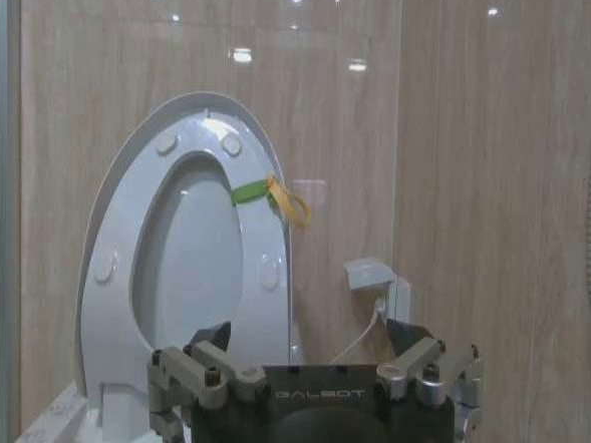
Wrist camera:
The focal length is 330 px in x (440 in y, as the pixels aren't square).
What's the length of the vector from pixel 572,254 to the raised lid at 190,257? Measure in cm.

59.2 centimeters

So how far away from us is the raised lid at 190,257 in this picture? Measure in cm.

64.8 centimeters

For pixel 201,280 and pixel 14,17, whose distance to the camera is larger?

pixel 14,17

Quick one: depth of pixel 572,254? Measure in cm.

33.6 centimeters

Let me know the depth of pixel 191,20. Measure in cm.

90.2 centimeters

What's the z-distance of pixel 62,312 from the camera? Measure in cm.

87.2 centimeters

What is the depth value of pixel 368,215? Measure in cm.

90.0 centimeters

